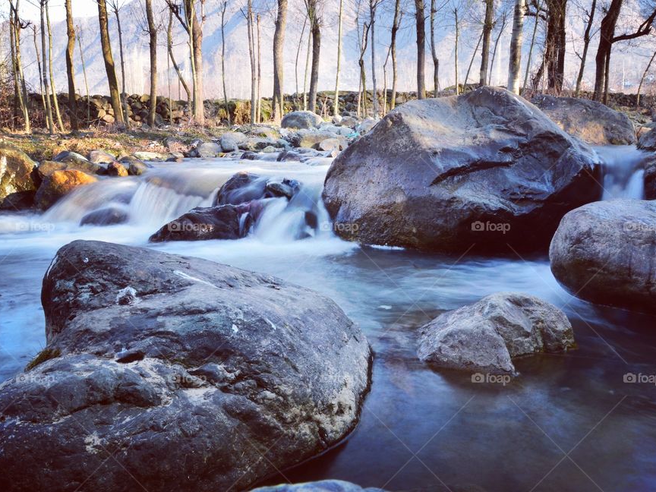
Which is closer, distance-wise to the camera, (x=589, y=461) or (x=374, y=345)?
(x=589, y=461)

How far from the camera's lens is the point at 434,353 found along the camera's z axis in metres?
4.08

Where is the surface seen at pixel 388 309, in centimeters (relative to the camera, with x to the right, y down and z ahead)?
(58, 61, 552)

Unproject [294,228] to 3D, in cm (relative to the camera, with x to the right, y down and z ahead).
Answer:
(-52, -28, 898)

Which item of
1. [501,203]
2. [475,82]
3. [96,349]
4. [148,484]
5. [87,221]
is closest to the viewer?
[148,484]

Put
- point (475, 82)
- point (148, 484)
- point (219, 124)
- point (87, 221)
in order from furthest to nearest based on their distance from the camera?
point (475, 82) → point (219, 124) → point (87, 221) → point (148, 484)

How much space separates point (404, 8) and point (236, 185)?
24.3 meters

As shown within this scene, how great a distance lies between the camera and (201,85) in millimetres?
24480

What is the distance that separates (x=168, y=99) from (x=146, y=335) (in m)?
32.1

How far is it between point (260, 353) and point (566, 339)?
263 centimetres

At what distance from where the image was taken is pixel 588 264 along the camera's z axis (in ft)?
17.6

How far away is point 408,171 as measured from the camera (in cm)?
769

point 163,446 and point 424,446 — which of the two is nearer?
point 163,446

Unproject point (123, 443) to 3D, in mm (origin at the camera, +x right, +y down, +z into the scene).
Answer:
(-862, 833, 2410)

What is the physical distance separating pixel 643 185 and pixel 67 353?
25.9 ft

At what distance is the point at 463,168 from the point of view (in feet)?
25.0

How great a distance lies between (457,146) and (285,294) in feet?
15.5

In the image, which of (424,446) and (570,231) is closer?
(424,446)

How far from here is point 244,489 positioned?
2.64 metres

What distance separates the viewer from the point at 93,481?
2339 mm

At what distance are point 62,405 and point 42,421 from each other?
93mm

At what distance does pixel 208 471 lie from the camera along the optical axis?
2536 mm

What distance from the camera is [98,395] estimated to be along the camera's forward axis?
8.17 ft
